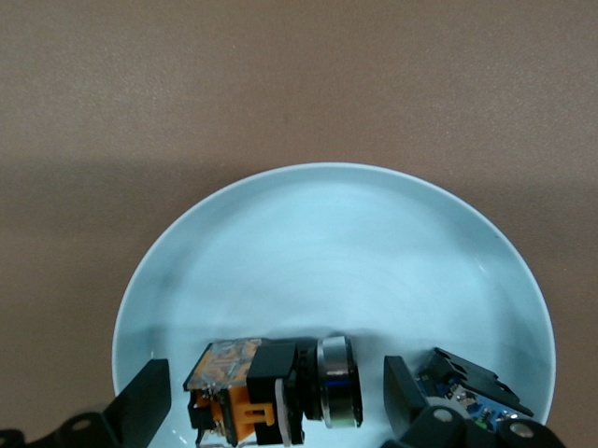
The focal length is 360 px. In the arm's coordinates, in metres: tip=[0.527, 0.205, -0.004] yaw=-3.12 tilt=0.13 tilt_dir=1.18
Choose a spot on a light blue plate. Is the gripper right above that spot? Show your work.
Light blue plate: pixel (364, 252)
Spot straight below the gripper: (279, 364)
Offset right in the image ≈ 0.038 m
Offset up in the image ≈ 0.051 m
Image right, in the arm's axes = (cos(yaw), sin(yaw)) = (cos(-3.12), sin(-3.12)) = (-1.000, -0.022)
Image up, in the arm's axes = (-sin(yaw), cos(yaw)) = (0.022, -1.000)
Move = offset right * image right + offset up * image up = 0.038 * (-1.000, -0.022) + 0.051 * (0.022, -1.000) = (-0.037, -0.052) m
New position = tip + move = (0.527, 0.205) + (-0.037, -0.052) = (0.490, 0.153) m
Length of the move = sqrt((-0.037)^2 + (-0.052)^2) = 0.064 m
Lined up (within 0.02 m)? 0.064 >= 0.02, so no
